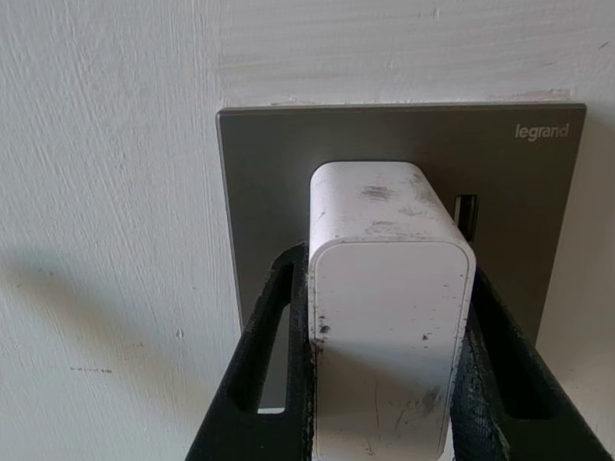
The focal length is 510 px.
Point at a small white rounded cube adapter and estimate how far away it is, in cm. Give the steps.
Location: (390, 277)
Endpoints: (309, 316), (466, 316)
Size in pixels = 466 − 309 = 157 px
Physical size ≈ 3.0 cm
Distance = focal length × physical size / size in pixels = 510 × 3.0 / 157 = 9.7 cm
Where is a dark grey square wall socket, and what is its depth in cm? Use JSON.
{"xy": [494, 150], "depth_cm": 12.1}
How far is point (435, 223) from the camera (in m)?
0.095
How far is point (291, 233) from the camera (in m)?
0.130
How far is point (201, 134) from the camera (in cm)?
12.8
